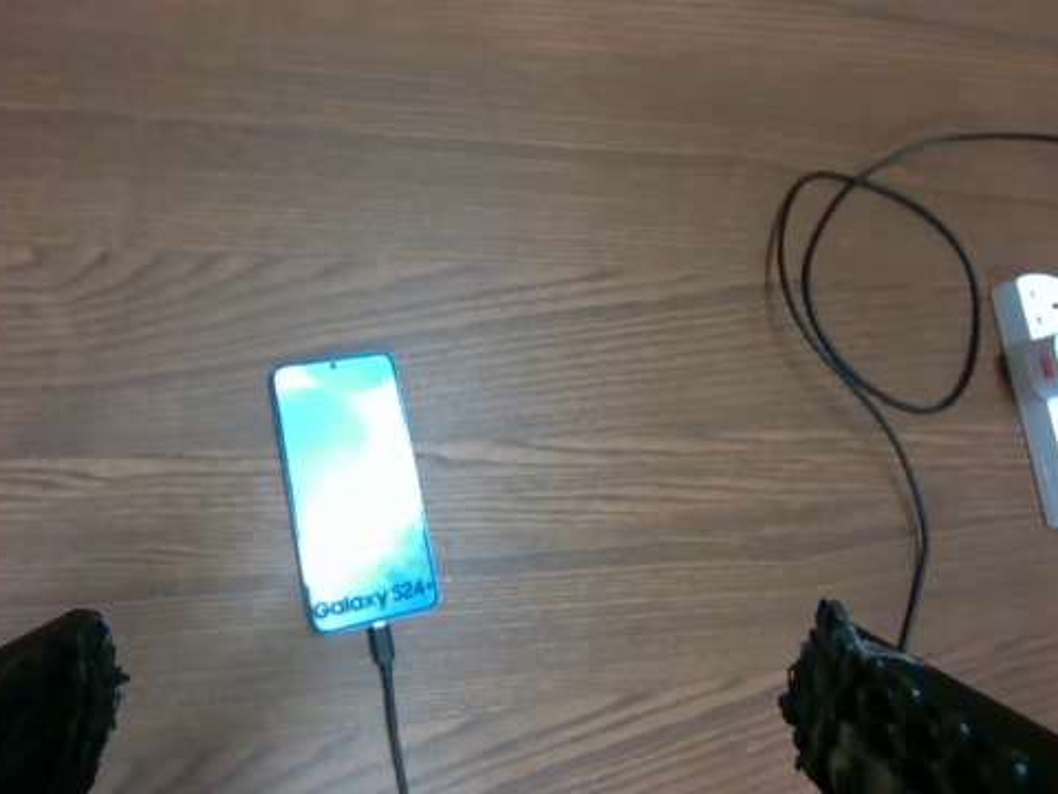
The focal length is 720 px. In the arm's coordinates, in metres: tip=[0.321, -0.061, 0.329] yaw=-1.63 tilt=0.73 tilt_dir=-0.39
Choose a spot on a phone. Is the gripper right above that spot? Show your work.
Phone: at (340, 406)
Spot straight below the gripper: (298, 585)
Offset right in the picture ≈ 0.019 m
Offset up in the picture ≈ 0.103 m
Picture right, in the arm's axes = (cos(yaw), sin(yaw)) = (cos(-1.63), sin(-1.63)) = (-0.059, -0.998)
Picture up, in the arm's axes = (-sin(yaw), cos(yaw)) = (0.998, -0.059)
Move = offset right × picture right + offset up × picture up = 0.019 × (-0.059, -0.998) + 0.103 × (0.998, -0.059) = (0.102, -0.025) m
Goal = tip + move = (0.321, -0.061) + (0.102, -0.025) = (0.423, -0.086) m
Distance to move = √(0.102² + (-0.025)²) = 0.105 m
Lined up (within 0.02 m)? 0.105 ≥ 0.02, so no
